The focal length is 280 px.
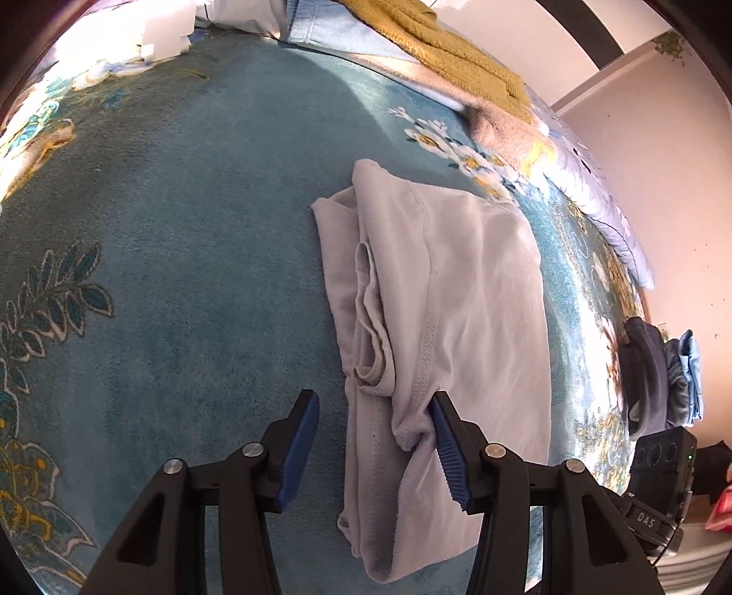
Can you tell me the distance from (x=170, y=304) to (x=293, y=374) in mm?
71

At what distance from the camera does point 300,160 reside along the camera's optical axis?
6.70 inches

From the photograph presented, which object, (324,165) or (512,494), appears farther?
(324,165)

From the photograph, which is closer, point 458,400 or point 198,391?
point 198,391

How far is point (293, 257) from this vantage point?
14.8 cm

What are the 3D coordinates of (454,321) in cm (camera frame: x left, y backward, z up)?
(-4.3, -13.9, 0.0)

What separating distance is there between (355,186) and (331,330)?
8.6 cm

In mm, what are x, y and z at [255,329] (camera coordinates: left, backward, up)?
(55, -128, -4)

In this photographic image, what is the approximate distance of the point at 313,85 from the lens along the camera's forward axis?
8.02 inches

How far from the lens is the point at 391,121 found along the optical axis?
0.239 metres

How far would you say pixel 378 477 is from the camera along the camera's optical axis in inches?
4.40

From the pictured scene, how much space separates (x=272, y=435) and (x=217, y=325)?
0.065m

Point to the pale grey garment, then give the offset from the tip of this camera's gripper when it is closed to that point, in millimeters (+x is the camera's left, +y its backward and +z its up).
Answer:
(458, 293), offset (-48, -17, 50)

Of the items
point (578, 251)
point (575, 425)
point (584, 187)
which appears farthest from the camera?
point (584, 187)

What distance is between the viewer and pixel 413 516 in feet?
0.332

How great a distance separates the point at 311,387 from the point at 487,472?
90 millimetres

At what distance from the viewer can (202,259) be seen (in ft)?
0.403

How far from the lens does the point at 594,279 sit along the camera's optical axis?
1.268 feet
